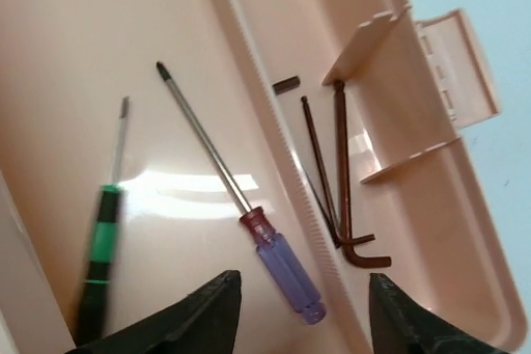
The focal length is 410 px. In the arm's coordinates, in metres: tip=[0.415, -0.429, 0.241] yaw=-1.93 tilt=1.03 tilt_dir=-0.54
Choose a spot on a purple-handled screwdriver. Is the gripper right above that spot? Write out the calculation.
Purple-handled screwdriver: at (289, 278)
Going straight down, the gripper lands at: (265, 281)
Gap right in the image ≈ 0.013 m
Gap up in the image ≈ 0.002 m
Image right, in the arm's axes = (cos(yaw), sin(yaw)) = (cos(-1.93), sin(-1.93)) = (-0.352, -0.936)
Image up, in the arm's axes = (-sin(yaw), cos(yaw)) = (0.936, -0.352)
Move = gap right × image right + gap up × image up = 0.013 × (-0.352, -0.936) + 0.002 × (0.936, -0.352) = (-0.003, -0.013) m
Target = tip + move = (0.415, -0.429) + (-0.003, -0.013) = (0.412, -0.442) m
Distance to move = √((-0.003)² + (-0.013)²) = 0.013 m
Lined up (within 0.02 m)? 0.013 < 0.02, so yes
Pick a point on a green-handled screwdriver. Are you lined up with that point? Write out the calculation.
Green-handled screwdriver: at (98, 273)
Going straight down, the gripper lands at: (265, 281)
Gap right in the image ≈ -0.087 m
Gap up in the image ≈ 0.004 m
Image right, in the arm's axes = (cos(yaw), sin(yaw)) = (cos(-1.93), sin(-1.93)) = (-0.352, -0.936)
Image up, in the arm's axes = (-sin(yaw), cos(yaw)) = (0.936, -0.352)
Move = gap right × image right + gap up × image up = -0.087 × (-0.352, -0.936) + 0.004 × (0.936, -0.352) = (0.034, 0.080) m
Target = tip + move = (0.415, -0.429) + (0.034, 0.080) = (0.449, -0.349) m
Distance to move = √(0.034² + 0.080²) = 0.087 m
Lined up (within 0.02 m)? 0.087 ≥ 0.02, so no
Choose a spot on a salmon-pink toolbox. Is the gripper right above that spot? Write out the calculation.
Salmon-pink toolbox: at (429, 252)
Going straight down, the gripper lands at: (265, 281)
Gap right in the image ≈ 0.170 m
Gap up in the image ≈ 0.028 m
Image right, in the arm's axes = (cos(yaw), sin(yaw)) = (cos(-1.93), sin(-1.93)) = (-0.352, -0.936)
Image up, in the arm's axes = (-sin(yaw), cos(yaw)) = (0.936, -0.352)
Move = gap right × image right + gap up × image up = 0.170 × (-0.352, -0.936) + 0.028 × (0.936, -0.352) = (-0.034, -0.169) m
Target = tip + move = (0.415, -0.429) + (-0.034, -0.169) = (0.381, -0.598) m
Distance to move = √((-0.034)² + (-0.169)²) = 0.172 m
Lined up (within 0.02 m)? 0.172 ≥ 0.02, so no
